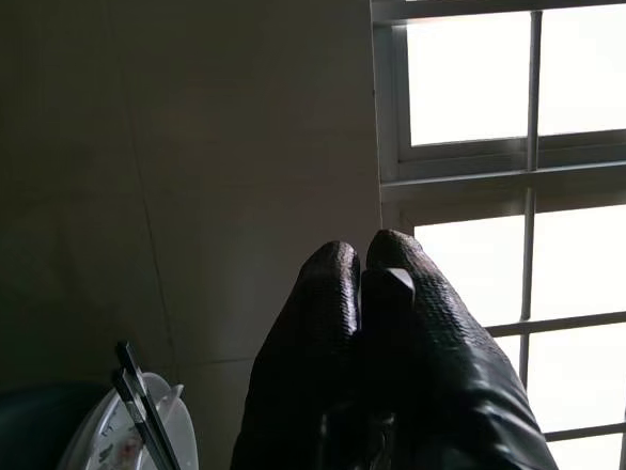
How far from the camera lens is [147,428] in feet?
1.006

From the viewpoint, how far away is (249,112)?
0.431 m

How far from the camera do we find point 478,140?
57.0 cm

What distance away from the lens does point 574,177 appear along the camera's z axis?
0.606m

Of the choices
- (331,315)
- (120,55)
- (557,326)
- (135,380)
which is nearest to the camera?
(331,315)

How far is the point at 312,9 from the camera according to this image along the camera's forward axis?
1.327 ft

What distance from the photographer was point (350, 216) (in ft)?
1.515

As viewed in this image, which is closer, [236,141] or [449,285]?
[449,285]

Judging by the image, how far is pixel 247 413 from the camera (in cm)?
6.2

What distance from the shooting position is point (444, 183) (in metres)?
0.587

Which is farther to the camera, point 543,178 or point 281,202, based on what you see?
point 543,178

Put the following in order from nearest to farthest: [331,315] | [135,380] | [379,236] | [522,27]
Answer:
[331,315]
[379,236]
[135,380]
[522,27]

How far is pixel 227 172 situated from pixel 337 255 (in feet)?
1.247

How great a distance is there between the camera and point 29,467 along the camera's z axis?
0.867 ft

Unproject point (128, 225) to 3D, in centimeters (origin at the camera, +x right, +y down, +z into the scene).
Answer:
(-19.6, -1.0, 46.3)

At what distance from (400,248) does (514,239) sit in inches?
24.64

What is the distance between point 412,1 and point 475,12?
0.281ft

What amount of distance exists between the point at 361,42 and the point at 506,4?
0.754 ft

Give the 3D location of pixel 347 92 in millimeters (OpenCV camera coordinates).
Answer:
(34, -142, 426)

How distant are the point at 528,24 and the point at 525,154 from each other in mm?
167

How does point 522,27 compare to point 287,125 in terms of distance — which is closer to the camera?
point 287,125

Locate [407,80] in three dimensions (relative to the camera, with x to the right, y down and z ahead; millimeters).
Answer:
(113, -185, 509)

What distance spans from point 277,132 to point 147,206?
157mm
